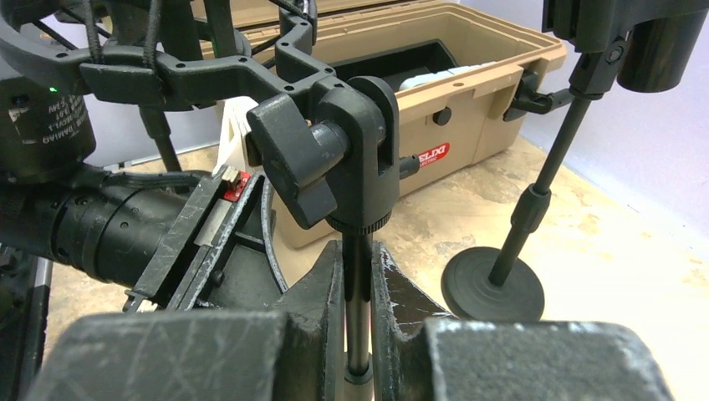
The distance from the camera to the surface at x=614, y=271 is 16.9 inches.
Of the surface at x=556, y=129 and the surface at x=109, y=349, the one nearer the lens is the surface at x=109, y=349.
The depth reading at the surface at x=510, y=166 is 22.5 inches.
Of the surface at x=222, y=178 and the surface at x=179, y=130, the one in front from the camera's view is the surface at x=222, y=178.
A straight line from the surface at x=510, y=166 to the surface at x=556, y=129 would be 4.7 inches long.
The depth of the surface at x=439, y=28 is 24.1 inches.
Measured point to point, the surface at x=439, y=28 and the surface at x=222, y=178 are 21.6 inches apart.
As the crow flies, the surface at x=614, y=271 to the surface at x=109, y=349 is 20.3 inches.
